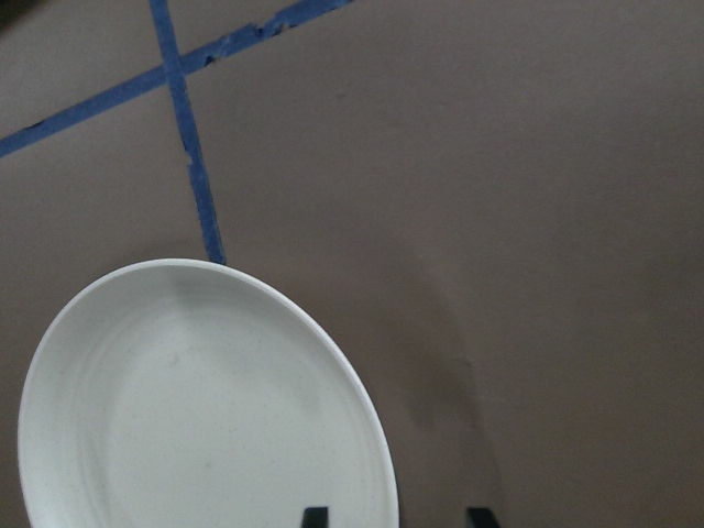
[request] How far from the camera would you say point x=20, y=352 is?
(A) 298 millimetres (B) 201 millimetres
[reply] A
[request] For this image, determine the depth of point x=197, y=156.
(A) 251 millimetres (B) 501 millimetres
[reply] A
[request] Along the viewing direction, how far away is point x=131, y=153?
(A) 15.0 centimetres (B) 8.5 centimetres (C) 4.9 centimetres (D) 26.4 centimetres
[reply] D
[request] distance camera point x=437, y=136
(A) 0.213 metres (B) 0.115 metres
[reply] A
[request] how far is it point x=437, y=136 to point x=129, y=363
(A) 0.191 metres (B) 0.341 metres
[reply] A
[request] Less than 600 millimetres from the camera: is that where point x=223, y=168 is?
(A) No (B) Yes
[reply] B
